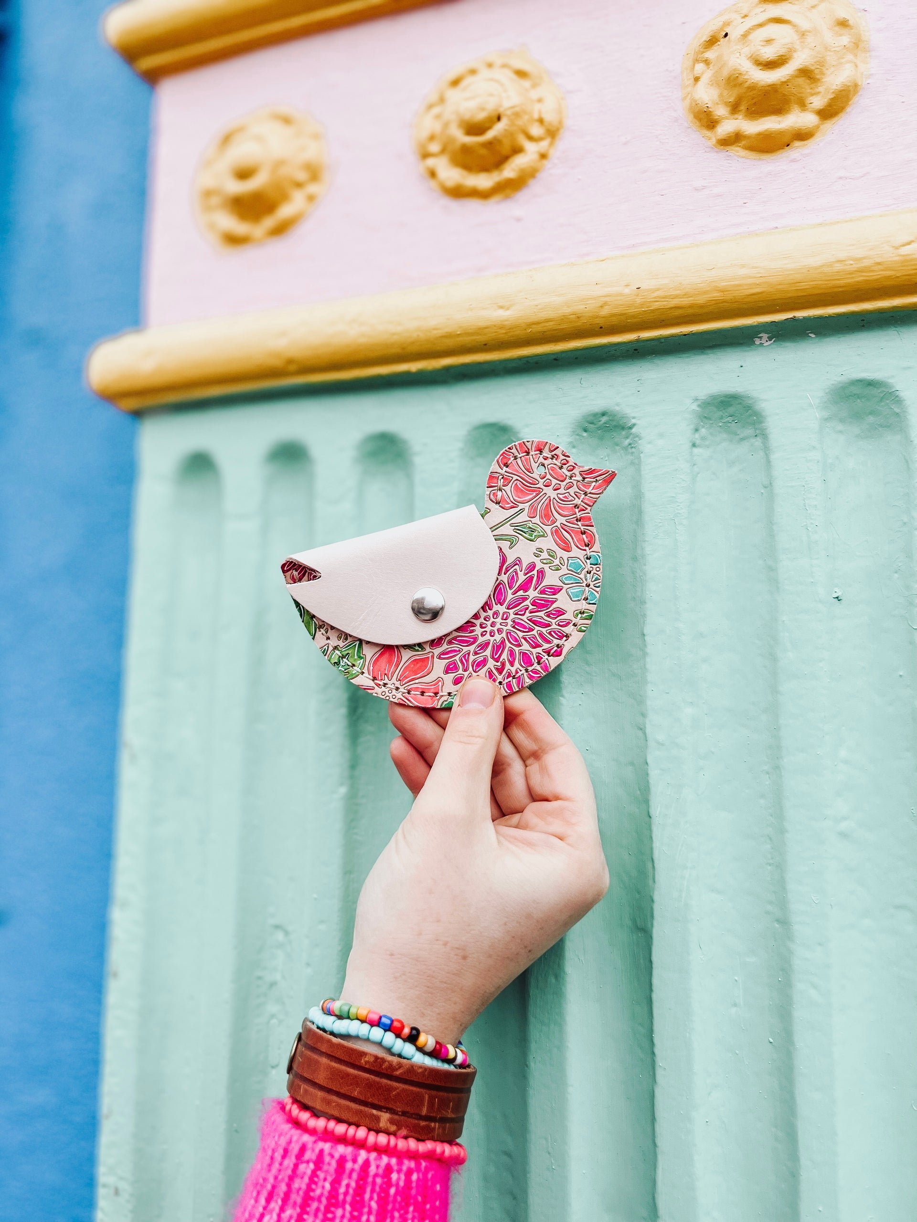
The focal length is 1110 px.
<question>So which is larger, the bird-shaped leather purse at (463, 585) or else the brown leather cuff bracelet at (377, 1088)?
(A) the bird-shaped leather purse (B) the brown leather cuff bracelet</question>
<answer>(A)</answer>
<question>how long is the pink beaded bracelet at (372, 1137)
(A) 2.4 in (B) 4.7 in</question>
<answer>(A)</answer>
<question>The light blue beaded bracelet at (373, 1037) and the bird-shaped leather purse at (463, 585): distance?
(A) 6.6 in (B) 28.0 in (C) 13.6 in (D) 3.2 in</question>
<answer>(A)</answer>
<question>Need depth of the brown leather cuff bracelet at (377, 1088) from the camera.
(A) 55.1 in (B) 28.1 in (C) 7.3 in (D) 14.4 in</question>
<answer>(D)</answer>
